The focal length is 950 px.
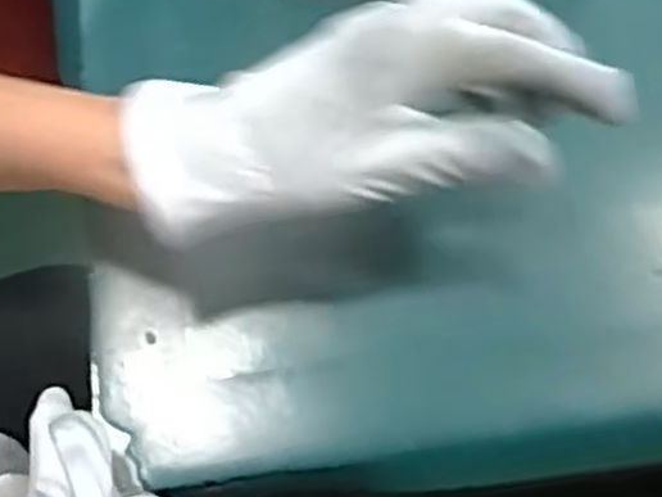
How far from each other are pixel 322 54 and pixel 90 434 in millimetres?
159

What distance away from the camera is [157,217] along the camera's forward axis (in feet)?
1.12

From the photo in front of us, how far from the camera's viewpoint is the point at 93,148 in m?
0.34

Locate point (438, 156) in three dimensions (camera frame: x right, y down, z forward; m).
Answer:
(0.037, -0.033, 0.330)

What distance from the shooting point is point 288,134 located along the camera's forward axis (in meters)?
0.33

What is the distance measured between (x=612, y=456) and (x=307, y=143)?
0.21 m

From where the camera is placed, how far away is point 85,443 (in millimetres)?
342

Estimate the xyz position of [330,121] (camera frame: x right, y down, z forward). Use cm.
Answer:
(0.0, -4.4, 32.5)

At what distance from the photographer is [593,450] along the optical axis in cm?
43.0

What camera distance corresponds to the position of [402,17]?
0.34m

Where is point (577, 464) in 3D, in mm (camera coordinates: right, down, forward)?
(106, 92, 428)

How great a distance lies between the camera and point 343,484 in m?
0.41

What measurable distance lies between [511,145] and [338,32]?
76mm

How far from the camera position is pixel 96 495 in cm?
33.1

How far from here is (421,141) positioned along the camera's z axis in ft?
1.08
